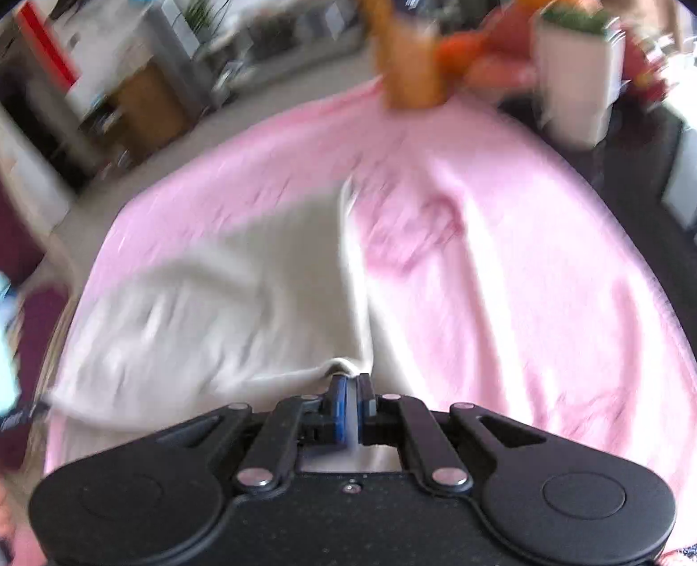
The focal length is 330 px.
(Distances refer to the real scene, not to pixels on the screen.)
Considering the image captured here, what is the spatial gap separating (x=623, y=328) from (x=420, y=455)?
204mm

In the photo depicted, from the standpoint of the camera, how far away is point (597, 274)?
0.198 m

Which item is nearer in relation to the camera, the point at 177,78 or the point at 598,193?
the point at 598,193

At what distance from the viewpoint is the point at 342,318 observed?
241mm

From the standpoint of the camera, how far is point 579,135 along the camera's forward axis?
0.846ft

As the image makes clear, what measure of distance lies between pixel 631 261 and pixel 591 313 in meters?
0.066

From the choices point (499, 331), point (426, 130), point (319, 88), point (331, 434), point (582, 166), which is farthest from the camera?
point (319, 88)

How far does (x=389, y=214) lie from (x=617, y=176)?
0.241 m

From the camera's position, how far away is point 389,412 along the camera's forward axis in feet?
0.315

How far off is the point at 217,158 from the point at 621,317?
0.575 metres

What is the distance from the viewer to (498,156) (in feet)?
0.979

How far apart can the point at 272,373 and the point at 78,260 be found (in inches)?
84.34

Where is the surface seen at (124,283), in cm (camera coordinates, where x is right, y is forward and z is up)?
(-31.9, 39.8, 0.5)

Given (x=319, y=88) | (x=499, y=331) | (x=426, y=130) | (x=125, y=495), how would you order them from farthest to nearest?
(x=319, y=88), (x=426, y=130), (x=499, y=331), (x=125, y=495)

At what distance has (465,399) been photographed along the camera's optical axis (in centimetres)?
18.6

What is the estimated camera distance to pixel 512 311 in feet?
0.681

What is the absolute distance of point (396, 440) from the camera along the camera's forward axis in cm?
9.1

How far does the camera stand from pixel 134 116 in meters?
1.714

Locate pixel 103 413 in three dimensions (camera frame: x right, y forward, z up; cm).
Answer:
(-26.6, 26.7, -13.6)

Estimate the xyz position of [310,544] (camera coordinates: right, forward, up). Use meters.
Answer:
(-0.006, 0.038, -0.039)

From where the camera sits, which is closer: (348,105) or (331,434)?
(331,434)

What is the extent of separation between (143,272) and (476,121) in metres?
0.463

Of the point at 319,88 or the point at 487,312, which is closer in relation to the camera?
the point at 487,312
